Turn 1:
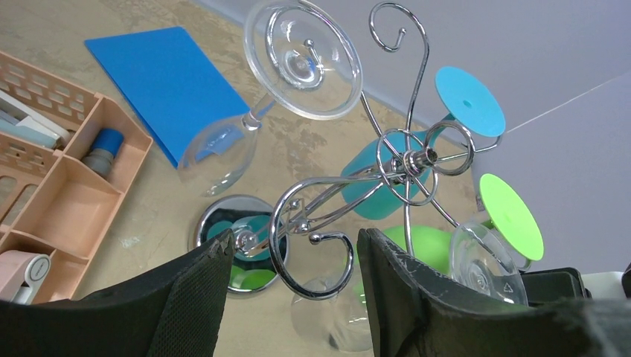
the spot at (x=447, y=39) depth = 26.5 in
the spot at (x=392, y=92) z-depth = 32.1 in
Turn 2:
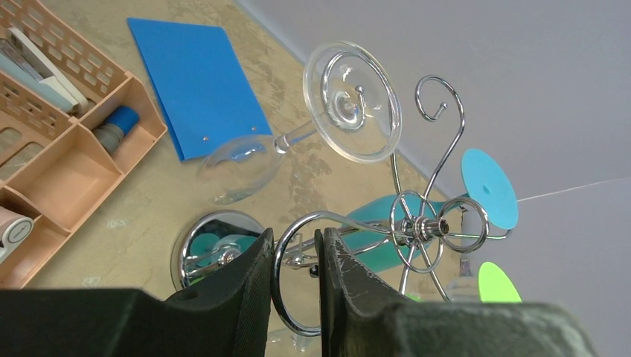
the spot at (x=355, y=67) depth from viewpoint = 6.9 in
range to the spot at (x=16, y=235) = 10.5 in
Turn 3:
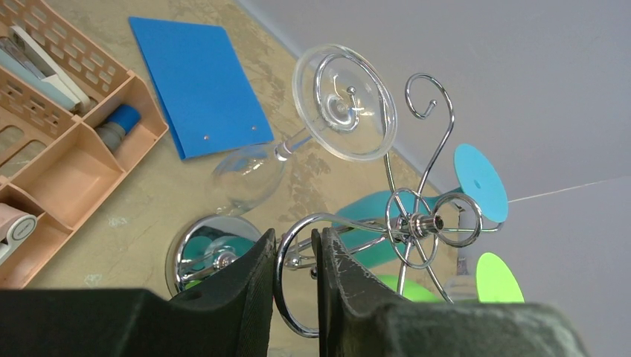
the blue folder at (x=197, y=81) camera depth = 19.7 in
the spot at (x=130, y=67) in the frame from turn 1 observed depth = 18.5 in
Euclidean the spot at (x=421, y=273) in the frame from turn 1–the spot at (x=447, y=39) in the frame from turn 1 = 27.9 in
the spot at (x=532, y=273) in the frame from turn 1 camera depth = 8.4 in
